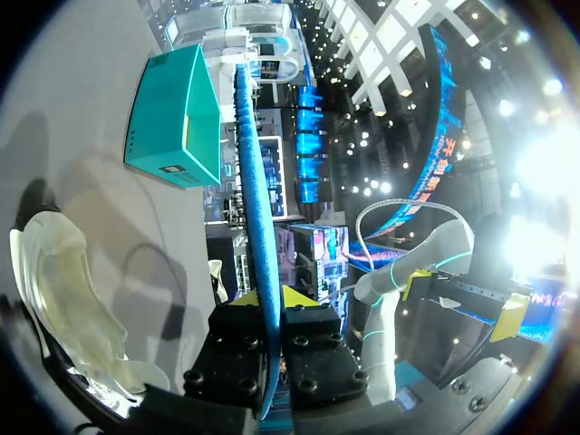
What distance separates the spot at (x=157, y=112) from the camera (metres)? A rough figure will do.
0.27
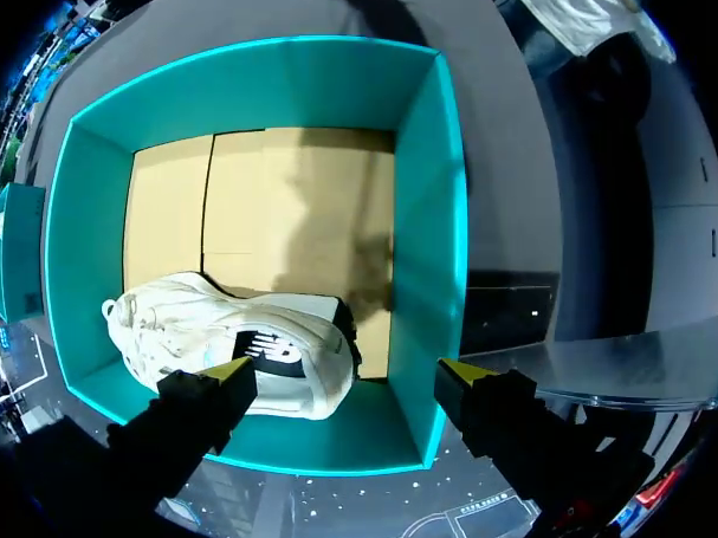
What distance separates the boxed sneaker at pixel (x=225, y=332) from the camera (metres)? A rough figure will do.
0.15
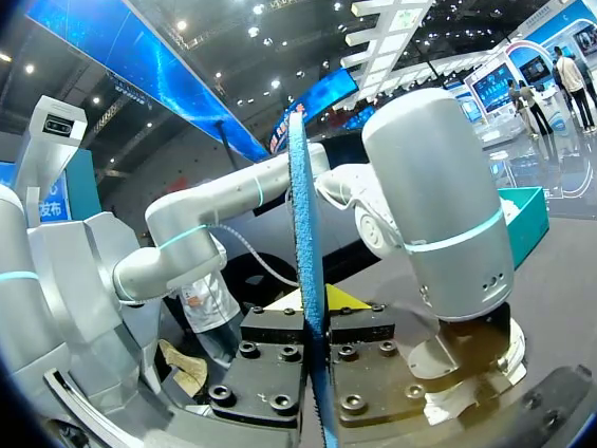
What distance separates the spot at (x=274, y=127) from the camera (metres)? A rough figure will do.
6.43
